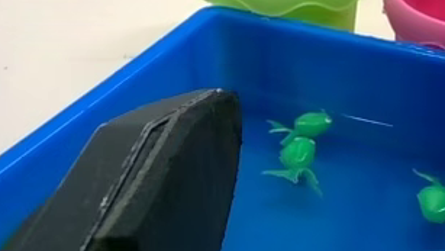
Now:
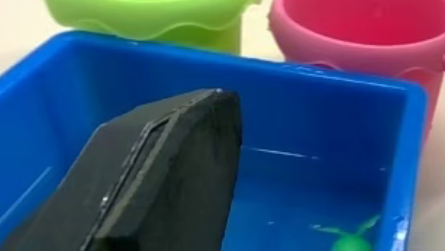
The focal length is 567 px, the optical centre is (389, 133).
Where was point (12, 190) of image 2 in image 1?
hidden
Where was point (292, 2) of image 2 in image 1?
out of view
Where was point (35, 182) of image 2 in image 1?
hidden
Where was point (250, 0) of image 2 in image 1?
out of view
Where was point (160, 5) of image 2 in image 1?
out of view
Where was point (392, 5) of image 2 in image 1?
out of view
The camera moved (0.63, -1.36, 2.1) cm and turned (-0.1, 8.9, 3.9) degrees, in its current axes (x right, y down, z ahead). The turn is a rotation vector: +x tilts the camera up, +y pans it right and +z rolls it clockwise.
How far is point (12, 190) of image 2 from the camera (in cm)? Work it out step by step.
Same point in image 1: hidden, so can't triangulate
Depth by eye ≈ 25.1 cm
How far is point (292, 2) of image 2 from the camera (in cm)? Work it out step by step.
Same point in image 1: out of view, so can't triangulate
Depth by eye ≈ 32.7 cm
